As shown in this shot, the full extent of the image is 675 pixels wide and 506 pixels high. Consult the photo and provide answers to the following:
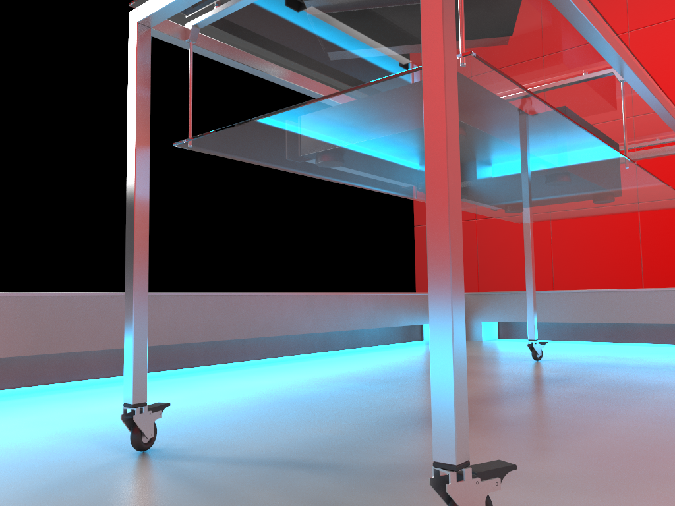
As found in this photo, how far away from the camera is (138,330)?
0.86 meters

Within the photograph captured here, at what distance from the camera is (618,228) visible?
3374 mm

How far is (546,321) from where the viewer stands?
2.81m

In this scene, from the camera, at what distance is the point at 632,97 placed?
137 cm

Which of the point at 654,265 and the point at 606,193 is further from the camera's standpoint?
the point at 654,265

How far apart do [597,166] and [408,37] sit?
0.45 m

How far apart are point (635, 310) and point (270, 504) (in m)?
2.37

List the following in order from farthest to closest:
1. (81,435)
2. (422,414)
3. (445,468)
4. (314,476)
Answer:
(422,414), (81,435), (314,476), (445,468)

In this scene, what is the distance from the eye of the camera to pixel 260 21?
3.18 ft

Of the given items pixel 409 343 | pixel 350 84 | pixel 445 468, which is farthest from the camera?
pixel 409 343

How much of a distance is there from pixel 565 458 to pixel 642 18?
11.0ft

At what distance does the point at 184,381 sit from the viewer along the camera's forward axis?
165cm

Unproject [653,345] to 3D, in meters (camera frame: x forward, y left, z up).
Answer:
(2.59, -1.40, -0.41)

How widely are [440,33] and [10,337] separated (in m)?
1.27

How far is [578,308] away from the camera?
272 cm

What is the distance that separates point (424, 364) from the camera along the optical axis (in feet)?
6.49

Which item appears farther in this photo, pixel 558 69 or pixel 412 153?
pixel 558 69

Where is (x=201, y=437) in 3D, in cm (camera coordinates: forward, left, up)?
(96, 22, -30)

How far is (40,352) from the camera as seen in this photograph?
1428mm

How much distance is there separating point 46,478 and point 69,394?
76 cm

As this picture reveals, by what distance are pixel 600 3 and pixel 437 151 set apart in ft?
11.8

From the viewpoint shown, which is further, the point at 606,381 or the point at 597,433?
the point at 606,381

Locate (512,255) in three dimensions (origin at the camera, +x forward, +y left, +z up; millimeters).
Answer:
(3775, -1130, -15)
